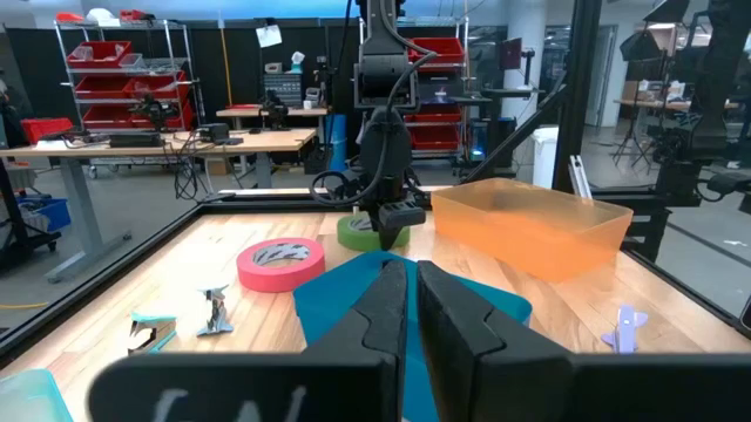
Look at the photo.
The lateral correction needed for the pink tape is to the left.
The camera depth at the pink tape is 18.5 inches.
